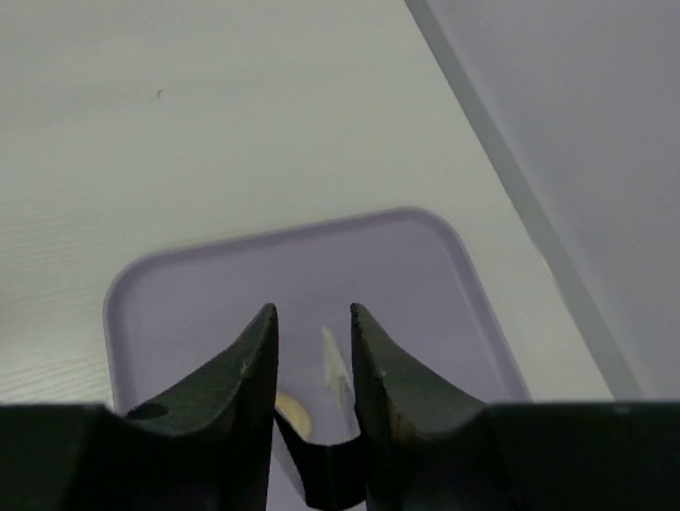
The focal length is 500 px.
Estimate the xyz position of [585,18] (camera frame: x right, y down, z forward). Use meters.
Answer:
(0.158, -0.153, 0.321)

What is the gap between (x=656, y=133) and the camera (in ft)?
0.97

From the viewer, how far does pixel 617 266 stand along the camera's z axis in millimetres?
342

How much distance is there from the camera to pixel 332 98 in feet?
1.22

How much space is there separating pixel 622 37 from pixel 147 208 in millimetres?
307

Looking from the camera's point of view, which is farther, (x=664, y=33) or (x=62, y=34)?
(x=62, y=34)

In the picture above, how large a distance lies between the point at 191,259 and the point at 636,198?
0.28 meters

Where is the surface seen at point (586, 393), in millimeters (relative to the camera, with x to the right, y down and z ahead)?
(154, 86, 314)

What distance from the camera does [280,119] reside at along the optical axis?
353mm

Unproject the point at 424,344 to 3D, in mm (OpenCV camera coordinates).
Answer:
(51, 53, 300)

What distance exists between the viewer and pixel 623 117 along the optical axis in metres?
0.31

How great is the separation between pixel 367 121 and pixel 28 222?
237mm

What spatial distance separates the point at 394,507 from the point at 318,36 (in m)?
0.39

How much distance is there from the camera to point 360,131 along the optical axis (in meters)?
0.36

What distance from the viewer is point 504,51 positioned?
0.39 meters

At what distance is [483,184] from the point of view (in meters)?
0.37

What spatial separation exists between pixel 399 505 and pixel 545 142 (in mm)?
361

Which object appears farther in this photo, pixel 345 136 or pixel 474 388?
pixel 345 136

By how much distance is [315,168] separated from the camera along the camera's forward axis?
34.2cm

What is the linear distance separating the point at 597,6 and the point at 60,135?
35.0 centimetres

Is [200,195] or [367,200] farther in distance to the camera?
[367,200]
